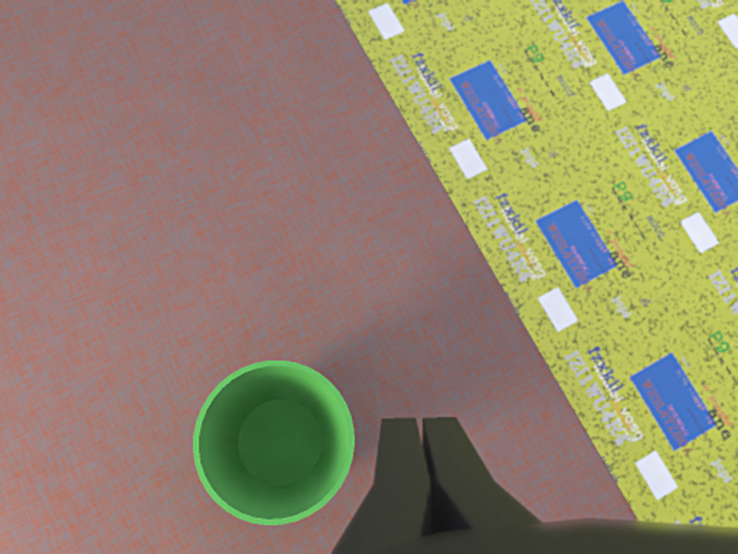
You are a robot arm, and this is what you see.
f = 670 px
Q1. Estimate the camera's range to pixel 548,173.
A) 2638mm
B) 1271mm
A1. B) 1271mm

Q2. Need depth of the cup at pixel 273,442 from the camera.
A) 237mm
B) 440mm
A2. B) 440mm

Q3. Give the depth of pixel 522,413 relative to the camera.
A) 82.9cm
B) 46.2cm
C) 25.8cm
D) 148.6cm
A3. B) 46.2cm

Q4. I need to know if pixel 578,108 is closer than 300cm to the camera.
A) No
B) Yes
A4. B) Yes

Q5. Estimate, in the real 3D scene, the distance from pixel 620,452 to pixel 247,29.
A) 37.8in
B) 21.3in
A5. A) 37.8in

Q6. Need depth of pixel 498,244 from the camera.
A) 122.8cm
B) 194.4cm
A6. A) 122.8cm

